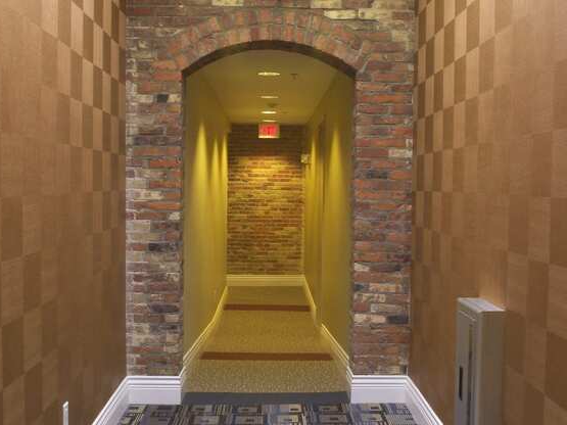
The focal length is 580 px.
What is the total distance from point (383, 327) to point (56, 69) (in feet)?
8.87

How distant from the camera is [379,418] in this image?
12.6 feet

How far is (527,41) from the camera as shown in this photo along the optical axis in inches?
89.4

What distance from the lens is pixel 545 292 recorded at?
2.11 meters

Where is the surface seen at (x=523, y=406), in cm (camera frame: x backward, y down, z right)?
(-228, 76, 94)

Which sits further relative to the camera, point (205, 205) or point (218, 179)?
point (218, 179)

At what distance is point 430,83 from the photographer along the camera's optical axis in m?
3.58

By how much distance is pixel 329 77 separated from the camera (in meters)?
5.82

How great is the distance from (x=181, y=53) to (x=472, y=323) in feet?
8.53

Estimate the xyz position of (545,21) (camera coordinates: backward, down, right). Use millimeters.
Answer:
(-2123, -694, 952)

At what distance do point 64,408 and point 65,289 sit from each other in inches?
22.8

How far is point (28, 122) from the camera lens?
2.33 m

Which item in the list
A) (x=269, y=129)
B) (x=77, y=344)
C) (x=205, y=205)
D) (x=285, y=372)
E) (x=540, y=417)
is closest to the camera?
(x=540, y=417)

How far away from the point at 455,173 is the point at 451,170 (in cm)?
7

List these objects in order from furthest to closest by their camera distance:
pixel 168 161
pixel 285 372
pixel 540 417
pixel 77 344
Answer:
pixel 285 372 → pixel 168 161 → pixel 77 344 → pixel 540 417

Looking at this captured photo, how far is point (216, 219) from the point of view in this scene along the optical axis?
731 cm

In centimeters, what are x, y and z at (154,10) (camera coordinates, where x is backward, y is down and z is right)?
(-392, -138, -88)

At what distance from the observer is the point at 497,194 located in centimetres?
256

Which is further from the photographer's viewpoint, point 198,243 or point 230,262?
point 230,262

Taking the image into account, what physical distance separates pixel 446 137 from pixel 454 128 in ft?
0.42

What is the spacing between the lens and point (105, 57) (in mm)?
3430

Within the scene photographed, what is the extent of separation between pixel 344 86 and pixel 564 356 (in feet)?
11.8

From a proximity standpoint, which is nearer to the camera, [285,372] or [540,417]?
[540,417]
